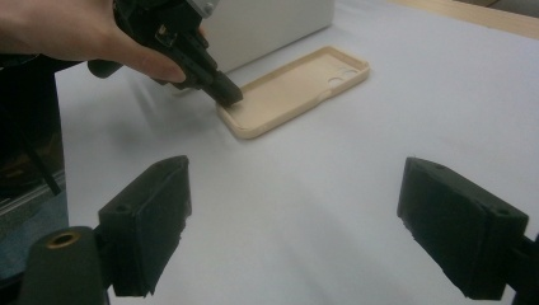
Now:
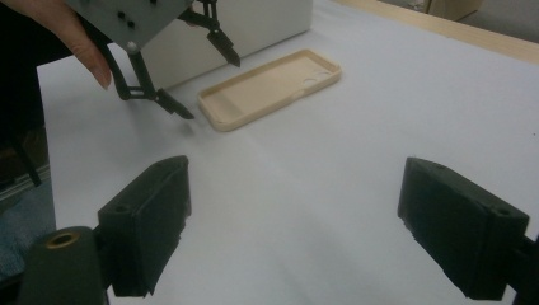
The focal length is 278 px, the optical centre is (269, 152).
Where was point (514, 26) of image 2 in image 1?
out of view
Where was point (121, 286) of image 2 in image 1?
on the gripper
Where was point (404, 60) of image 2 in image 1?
[440, 54]
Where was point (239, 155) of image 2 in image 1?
[262, 164]
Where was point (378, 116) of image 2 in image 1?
[414, 118]
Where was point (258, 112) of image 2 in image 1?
[281, 116]
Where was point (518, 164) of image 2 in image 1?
out of view
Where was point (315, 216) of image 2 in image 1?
[350, 234]
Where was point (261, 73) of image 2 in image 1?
[281, 73]
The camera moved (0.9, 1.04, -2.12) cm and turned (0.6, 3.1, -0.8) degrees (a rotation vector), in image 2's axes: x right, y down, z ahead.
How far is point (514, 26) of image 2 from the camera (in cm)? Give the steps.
Same point in image 1: out of view, so can't triangulate
Depth by eye ≈ 169.4 cm
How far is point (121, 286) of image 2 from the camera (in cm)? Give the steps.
Same point in image 1: it moves with the camera, so can't triangulate
Depth by eye ≈ 6.8 cm
